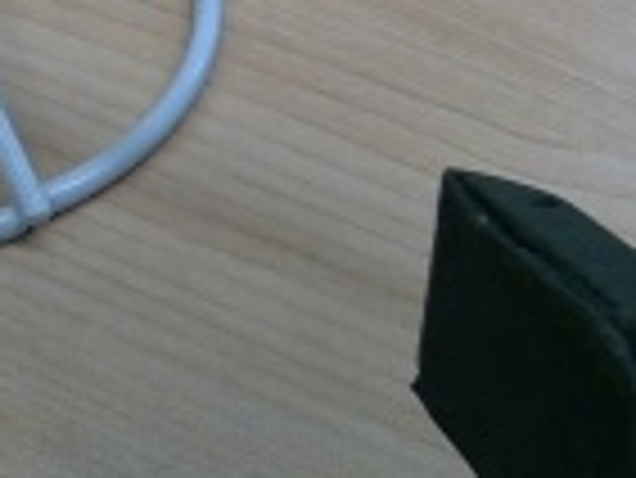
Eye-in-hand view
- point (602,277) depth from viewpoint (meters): 0.085
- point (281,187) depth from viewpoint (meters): 0.184
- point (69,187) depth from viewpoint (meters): 0.167
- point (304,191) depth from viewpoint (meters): 0.185
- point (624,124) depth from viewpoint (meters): 0.214
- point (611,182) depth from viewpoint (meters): 0.203
